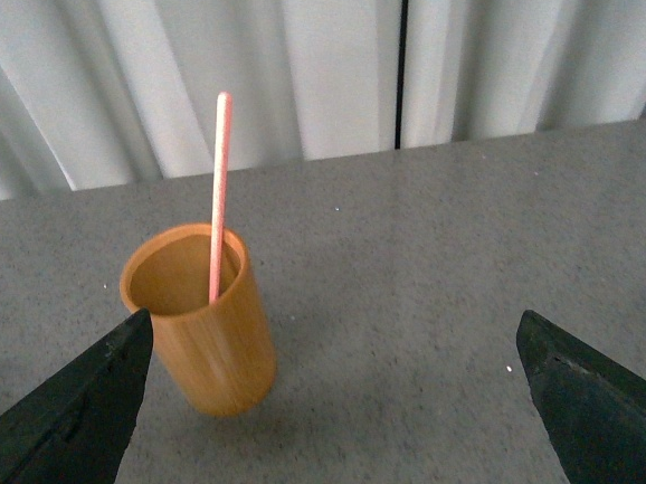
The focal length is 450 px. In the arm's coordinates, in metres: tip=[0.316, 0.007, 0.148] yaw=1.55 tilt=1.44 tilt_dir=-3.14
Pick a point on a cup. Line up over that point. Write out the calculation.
Cup: at (215, 347)
Where the gripper would land: below the picture
Gap right in the picture ~ -0.074 m
Gap up in the picture ~ 0.099 m
Picture right, in the arm's axes = (cos(yaw), sin(yaw)) = (cos(1.55), sin(1.55)) = (0.021, 1.000)
Picture up, in the arm's axes = (-sin(yaw), cos(yaw)) = (-1.000, 0.021)
Move = gap right * picture right + gap up * picture up = -0.074 * (0.021, 1.000) + 0.099 * (-1.000, 0.021) = (-0.101, -0.072) m
New position = tip + move = (0.316, 0.007) + (-0.101, -0.072) = (0.215, -0.065) m
Length of the move = sqrt((-0.101)**2 + (-0.072)**2) = 0.124 m
Lined up to begin with (within 0.02 m)? 0.124 >= 0.02, so no
